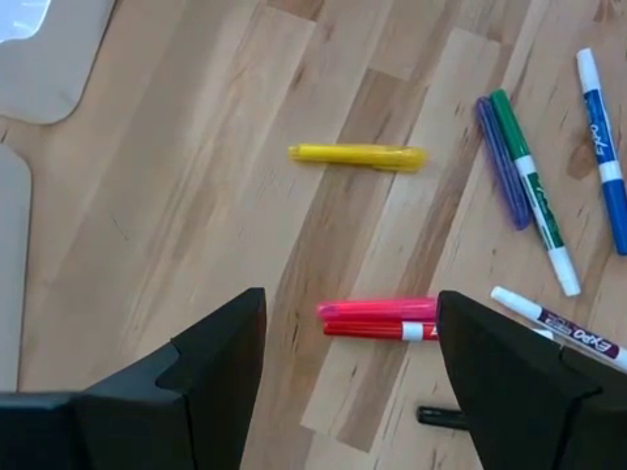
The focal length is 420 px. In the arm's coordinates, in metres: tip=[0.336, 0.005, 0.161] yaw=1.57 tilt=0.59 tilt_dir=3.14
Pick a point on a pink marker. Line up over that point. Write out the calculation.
Pink marker: at (392, 308)
Spot straight below the gripper: (339, 330)
Offset right in the picture ≈ 0.032 m
Offset up in the picture ≈ 0.013 m
Picture right, in the arm's axes = (cos(yaw), sin(yaw)) = (cos(1.57), sin(1.57)) = (0.001, 1.000)
Picture up, in the arm's axes = (-sin(yaw), cos(yaw)) = (-1.000, 0.001)
Move = offset right × picture right + offset up × picture up = 0.032 × (0.001, 1.000) + 0.013 × (-1.000, 0.001) = (-0.013, 0.032) m
New position = tip + move = (0.336, 0.005) + (-0.013, 0.032) = (0.323, 0.037) m
Distance to move = √((-0.013)² + 0.032²) = 0.035 m
Lined up to begin with (within 0.02 m)? 0.035 ≥ 0.02, so no
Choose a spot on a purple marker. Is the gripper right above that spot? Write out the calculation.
Purple marker: at (587, 338)
Spot straight below the gripper: (339, 330)
Offset right in the picture ≈ 0.147 m
Offset up in the picture ≈ -0.005 m
Picture right, in the arm's axes = (cos(yaw), sin(yaw)) = (cos(1.57), sin(1.57)) = (0.001, 1.000)
Picture up, in the arm's axes = (-sin(yaw), cos(yaw)) = (-1.000, 0.001)
Move = offset right × picture right + offset up × picture up = 0.147 × (0.001, 1.000) + (-0.005) × (-1.000, 0.001) = (0.005, 0.147) m
New position = tip + move = (0.336, 0.005) + (0.005, 0.147) = (0.341, 0.152) m
Distance to move = √(0.005² + 0.147²) = 0.147 m
Lined up (within 0.02 m)? 0.147 ≥ 0.02, so no
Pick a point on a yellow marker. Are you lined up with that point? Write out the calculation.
Yellow marker: at (392, 158)
Spot straight below the gripper: (339, 330)
Offset right in the picture ≈ 0.034 m
Offset up in the picture ≈ 0.106 m
Picture right, in the arm's axes = (cos(yaw), sin(yaw)) = (cos(1.57), sin(1.57)) = (0.001, 1.000)
Picture up, in the arm's axes = (-sin(yaw), cos(yaw)) = (-1.000, 0.001)
Move = offset right × picture right + offset up × picture up = 0.034 × (0.001, 1.000) + 0.106 × (-1.000, 0.001) = (-0.106, 0.034) m
New position = tip + move = (0.336, 0.005) + (-0.106, 0.034) = (0.230, 0.039) m
Distance to move = √((-0.106)² + 0.034²) = 0.111 m
Lined up (within 0.02 m)? 0.111 ≥ 0.02, so no
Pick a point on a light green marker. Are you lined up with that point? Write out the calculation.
Light green marker: at (515, 139)
Spot straight below the gripper: (339, 330)
Offset right in the picture ≈ 0.111 m
Offset up in the picture ≈ 0.117 m
Picture right, in the arm's axes = (cos(yaw), sin(yaw)) = (cos(1.57), sin(1.57)) = (0.001, 1.000)
Picture up, in the arm's axes = (-sin(yaw), cos(yaw)) = (-1.000, 0.001)
Move = offset right × picture right + offset up × picture up = 0.111 × (0.001, 1.000) + 0.117 × (-1.000, 0.001) = (-0.117, 0.111) m
New position = tip + move = (0.336, 0.005) + (-0.117, 0.111) = (0.219, 0.116) m
Distance to move = √((-0.117)² + 0.111²) = 0.161 m
Lined up (within 0.02 m)? 0.161 ≥ 0.02, so no
